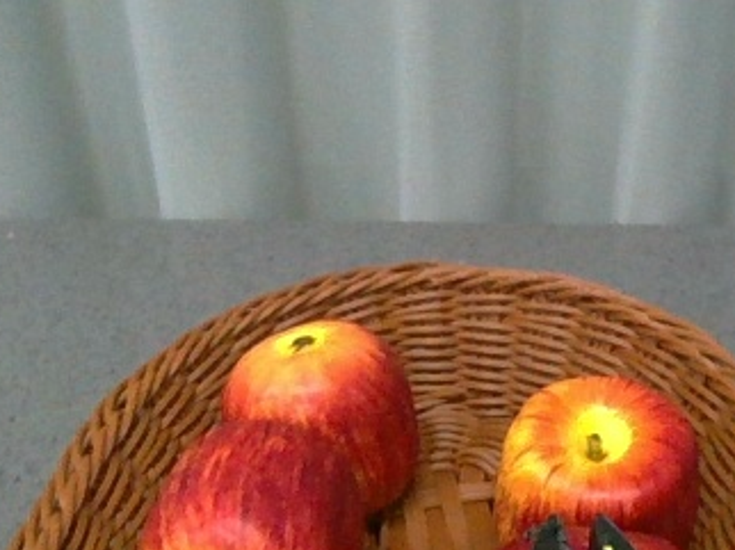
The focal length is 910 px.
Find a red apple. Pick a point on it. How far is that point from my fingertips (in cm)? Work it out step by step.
Where the fingertips would meet: pixel (556, 531), depth ≈ 10.2 cm
Red apple: pixel (332, 377), depth ≈ 30.5 cm
Forward = object depth − fingertip depth = 30.5 − 10.2 = 20.3 cm
Right of the fingertips ≈ -5.7 cm
Down from the fingertips ≈ -0.9 cm
Total distance = √(forward² + right² + down²) = √(20.3² + (-5.7)² + (-0.9)²) = 21.1 cm
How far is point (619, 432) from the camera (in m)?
0.284
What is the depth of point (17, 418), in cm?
41.6
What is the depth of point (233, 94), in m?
0.576
